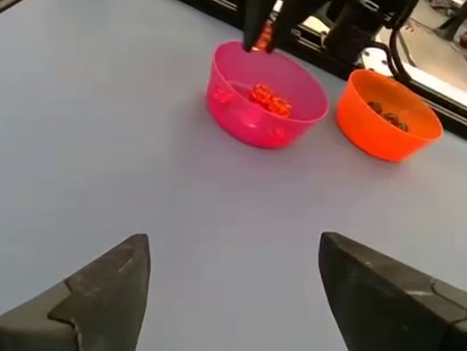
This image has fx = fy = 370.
<question>The orange bowl seen at 388,143 stays where it is. Does the pink bowl seen at 242,68 need to be moved left or right to reach it?</question>
<answer>Right.</answer>
<question>Does the width of the pink bowl seen at 242,68 fall short of 20 centimeters?</question>
<answer>Yes.</answer>
<question>Starting from the orange bowl seen at 388,143, which way in the image do you go to reach the pink bowl seen at 242,68: up or down?</question>
<answer>Up.</answer>
